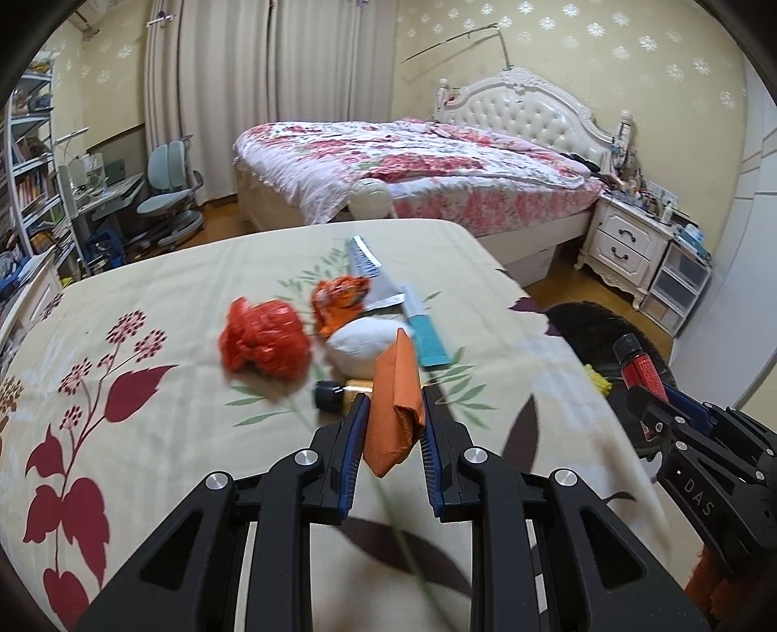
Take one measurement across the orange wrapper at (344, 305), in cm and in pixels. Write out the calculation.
Physical size ≈ 4.0 cm
Endpoints: (312, 312), (362, 302)
Size in pixels = sqrt((362 - 312)^2 + (312 - 302)^2) = 51 px
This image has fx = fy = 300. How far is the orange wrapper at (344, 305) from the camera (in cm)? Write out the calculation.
Distance from the camera = focal length * physical size / size in pixels = 300 * 4.0 / 51 = 23.5 cm
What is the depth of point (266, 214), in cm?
139.1
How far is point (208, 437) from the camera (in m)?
0.16
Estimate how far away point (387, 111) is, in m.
2.70
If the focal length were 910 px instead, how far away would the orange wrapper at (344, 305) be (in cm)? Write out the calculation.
Distance from the camera = focal length * physical size / size in pixels = 910 * 4.0 / 51 = 71.4 cm
